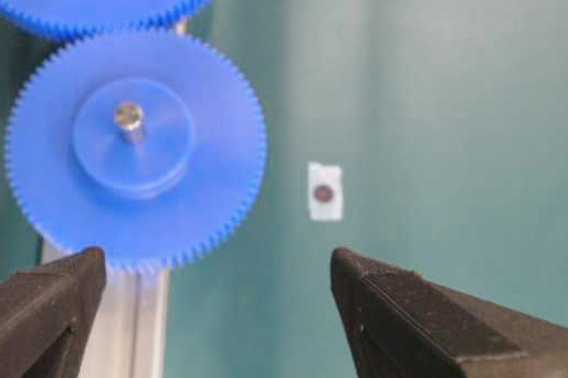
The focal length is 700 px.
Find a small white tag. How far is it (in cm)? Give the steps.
Position in the image: (325, 199)
Endpoints: (325, 166), (325, 220)
Apparent size = 220 - 166 = 54 px
Actual size: about 3.3 cm
Distance from the camera = focal length * actual size / apparent size = 700 * 3.3 / 54 = 42.8 cm
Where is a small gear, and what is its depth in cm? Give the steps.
Position in the image: (136, 142)
Endpoints: (14, 107), (258, 186)
Apparent size = sqrt((258 - 14)^2 + (186 - 107)^2) = 256 px
Actual size: about 12.8 cm
Distance from the camera = focal length * actual size / apparent size = 700 * 12.8 / 256 = 35.0 cm
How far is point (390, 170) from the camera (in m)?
0.413
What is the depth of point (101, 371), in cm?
36.8
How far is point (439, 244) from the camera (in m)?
0.401
